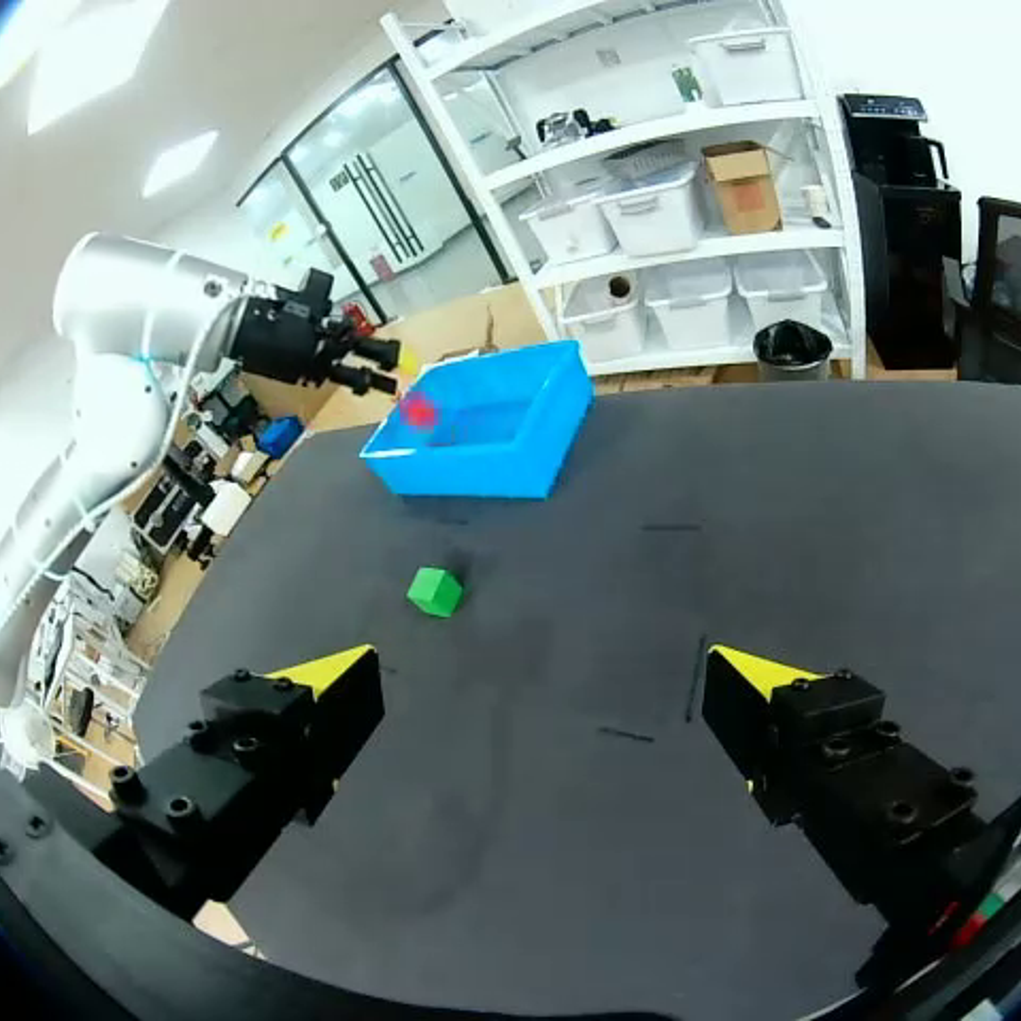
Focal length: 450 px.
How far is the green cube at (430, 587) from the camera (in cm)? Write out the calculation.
Real size ≈ 4.5 cm
Endpoints: (412, 579), (460, 602)
Size in pixels = √((460 − 412)² + (602 − 579)²) = 53 px
Depth = focal length × real size / size in pixels = 450 × 4.5 / 53 = 38.2 cm
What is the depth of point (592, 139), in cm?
103.6
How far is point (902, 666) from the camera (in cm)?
19.7
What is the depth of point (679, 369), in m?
1.613
